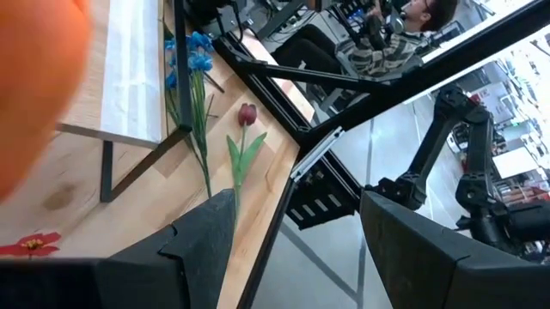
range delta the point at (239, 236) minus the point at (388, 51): -97 centimeters
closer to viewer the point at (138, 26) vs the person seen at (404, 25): the point at (138, 26)
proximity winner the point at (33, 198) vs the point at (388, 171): the point at (33, 198)
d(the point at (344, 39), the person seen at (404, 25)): 49 centimeters
